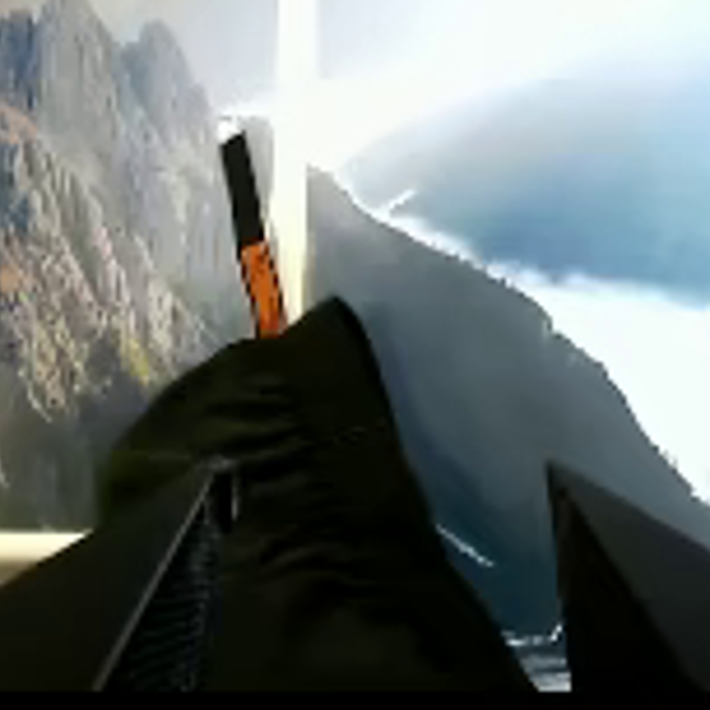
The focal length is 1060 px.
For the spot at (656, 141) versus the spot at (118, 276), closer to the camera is the spot at (656, 141).
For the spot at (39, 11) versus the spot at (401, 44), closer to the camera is the spot at (401, 44).
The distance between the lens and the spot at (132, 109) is 805 millimetres.
